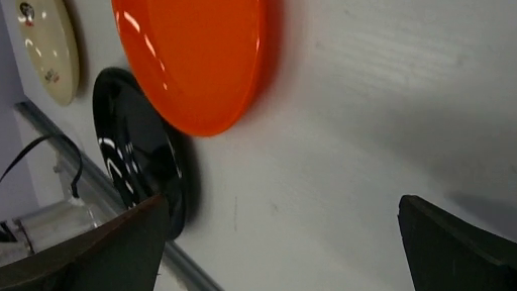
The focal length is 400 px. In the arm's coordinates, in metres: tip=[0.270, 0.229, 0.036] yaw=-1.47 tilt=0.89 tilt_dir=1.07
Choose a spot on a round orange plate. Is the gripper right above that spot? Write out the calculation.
Round orange plate: pixel (188, 0)
Going straight down, the gripper lands at: (359, 166)
Offset right in the image ~ -0.118 m
Offset up in the image ~ 0.069 m
Image right, in the arm's axes = (cos(yaw), sin(yaw)) = (cos(-1.47), sin(-1.47)) = (0.101, -0.995)
Image up, in the arm's axes = (-sin(yaw), cos(yaw)) = (0.995, 0.101)
Move = offset right * image right + offset up * image up = -0.118 * (0.101, -0.995) + 0.069 * (0.995, 0.101) = (0.057, 0.124) m
Goal = tip + move = (0.270, 0.229) + (0.057, 0.124) = (0.327, 0.353) m
Length of the move = sqrt(0.057**2 + 0.124**2) = 0.136 m
Lined up (within 0.02 m)? 0.136 >= 0.02, so no
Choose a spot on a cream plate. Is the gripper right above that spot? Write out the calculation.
Cream plate: pixel (44, 24)
Going straight down, the gripper lands at: (359, 166)
Offset right in the image ~ -0.399 m
Offset up in the image ~ 0.040 m
Image right, in the arm's axes = (cos(yaw), sin(yaw)) = (cos(-1.47), sin(-1.47)) = (0.101, -0.995)
Image up, in the arm's axes = (-sin(yaw), cos(yaw)) = (0.995, 0.101)
Move = offset right * image right + offset up * image up = -0.399 * (0.101, -0.995) + 0.040 * (0.995, 0.101) = (0.000, 0.401) m
Goal = tip + move = (0.270, 0.229) + (0.000, 0.401) = (0.270, 0.630) m
Length of the move = sqrt(0.000**2 + 0.401**2) = 0.401 m
Lined up (within 0.02 m)? 0.401 >= 0.02, so no
